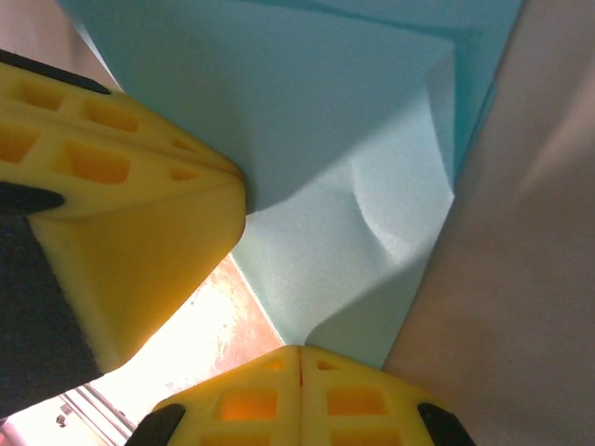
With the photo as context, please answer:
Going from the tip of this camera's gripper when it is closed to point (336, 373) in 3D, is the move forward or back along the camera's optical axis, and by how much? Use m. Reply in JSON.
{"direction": "back", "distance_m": 0.018}

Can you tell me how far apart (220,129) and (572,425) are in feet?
0.28

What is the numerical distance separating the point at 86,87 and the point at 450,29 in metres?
0.07

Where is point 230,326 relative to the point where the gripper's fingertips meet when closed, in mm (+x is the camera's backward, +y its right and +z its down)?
(-13, -20, -6)

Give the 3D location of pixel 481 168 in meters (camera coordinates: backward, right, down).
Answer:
(-0.053, 0.027, -0.009)

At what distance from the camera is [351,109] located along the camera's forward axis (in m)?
0.06

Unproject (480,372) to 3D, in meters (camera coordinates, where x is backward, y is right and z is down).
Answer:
(-0.067, 0.034, 0.027)

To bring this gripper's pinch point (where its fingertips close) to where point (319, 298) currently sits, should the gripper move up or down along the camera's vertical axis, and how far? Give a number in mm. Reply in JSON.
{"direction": "up", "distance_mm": 19}

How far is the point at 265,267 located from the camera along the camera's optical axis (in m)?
0.09

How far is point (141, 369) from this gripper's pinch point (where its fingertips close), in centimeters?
9.7

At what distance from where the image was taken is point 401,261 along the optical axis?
0.07 m

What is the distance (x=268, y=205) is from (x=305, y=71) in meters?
0.03

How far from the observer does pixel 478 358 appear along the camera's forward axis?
0.07 metres

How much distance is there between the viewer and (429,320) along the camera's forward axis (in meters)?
0.07

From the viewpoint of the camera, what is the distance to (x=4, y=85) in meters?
0.06

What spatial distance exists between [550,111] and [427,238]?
25mm

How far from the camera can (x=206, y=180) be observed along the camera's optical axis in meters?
0.07

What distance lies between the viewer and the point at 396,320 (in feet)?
0.24

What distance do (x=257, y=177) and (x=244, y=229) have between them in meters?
0.01

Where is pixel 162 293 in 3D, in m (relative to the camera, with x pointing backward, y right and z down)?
(-0.065, -0.024, 0.012)

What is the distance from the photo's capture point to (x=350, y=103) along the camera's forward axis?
60mm

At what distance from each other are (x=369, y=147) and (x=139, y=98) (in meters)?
0.06
